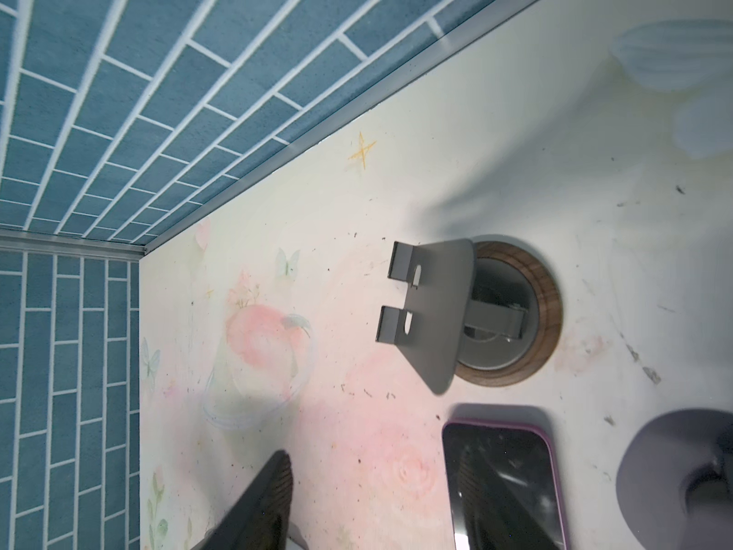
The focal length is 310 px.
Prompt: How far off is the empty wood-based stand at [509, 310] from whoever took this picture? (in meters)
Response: 0.187

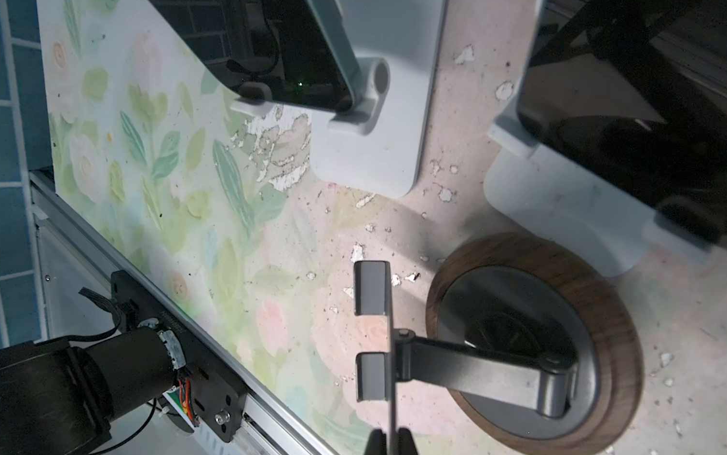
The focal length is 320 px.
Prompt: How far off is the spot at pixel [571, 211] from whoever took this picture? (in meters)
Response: 0.128

